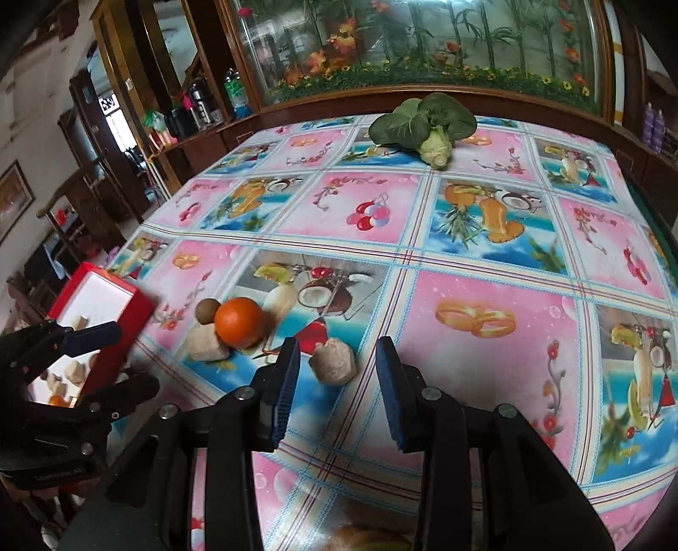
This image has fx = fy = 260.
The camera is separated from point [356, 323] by 16.4 cm.
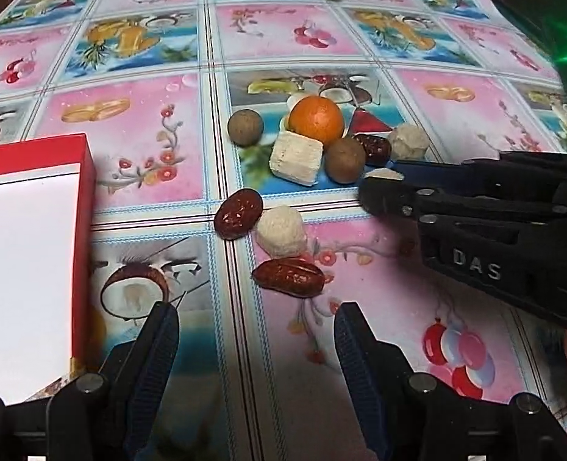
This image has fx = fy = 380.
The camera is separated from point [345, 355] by 10.6 cm.
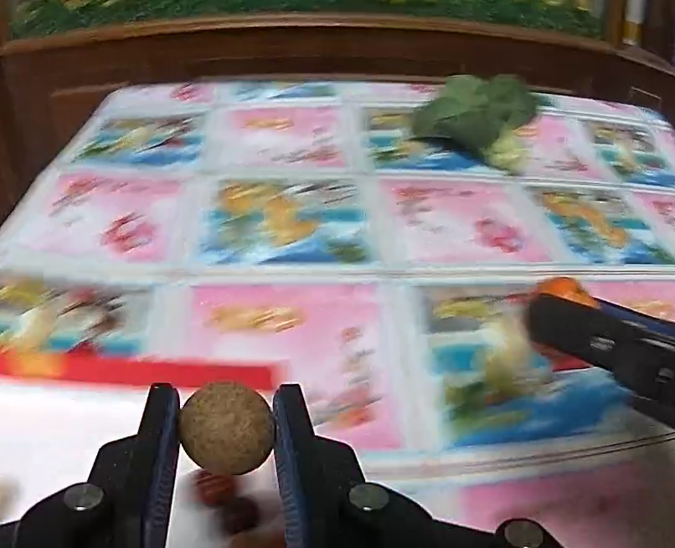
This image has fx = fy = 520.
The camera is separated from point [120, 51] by 115.0 cm.
